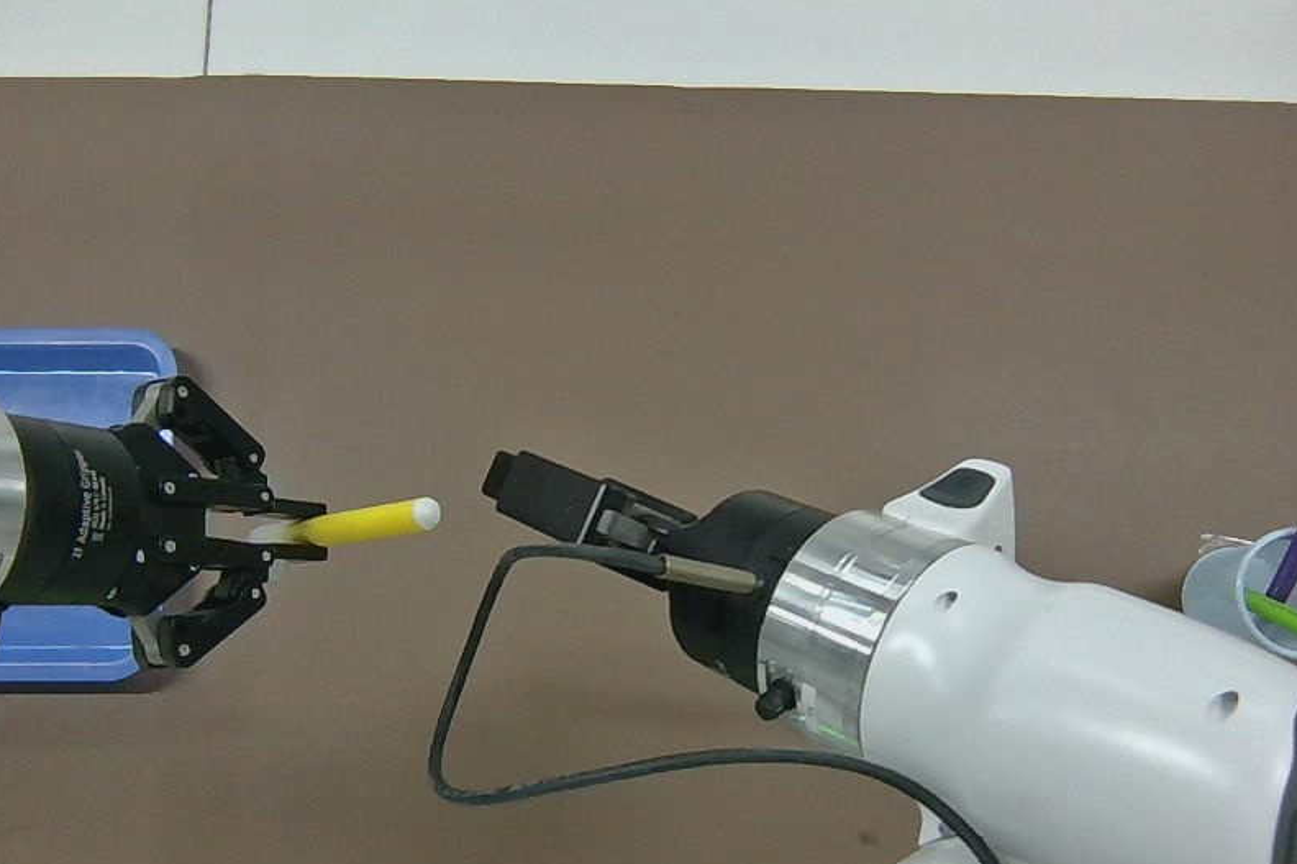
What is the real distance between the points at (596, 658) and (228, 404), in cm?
35.3
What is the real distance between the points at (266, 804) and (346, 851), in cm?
7.1
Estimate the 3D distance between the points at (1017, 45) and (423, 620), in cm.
68.2
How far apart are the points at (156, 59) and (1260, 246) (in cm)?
92.5
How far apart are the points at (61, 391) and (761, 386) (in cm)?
55.4
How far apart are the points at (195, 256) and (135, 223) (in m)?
0.06
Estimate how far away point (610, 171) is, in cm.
92.9
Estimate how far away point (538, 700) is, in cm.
85.9
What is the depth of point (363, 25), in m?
0.94
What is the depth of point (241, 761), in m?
0.85
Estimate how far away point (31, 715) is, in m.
0.85
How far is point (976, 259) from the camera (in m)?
0.93
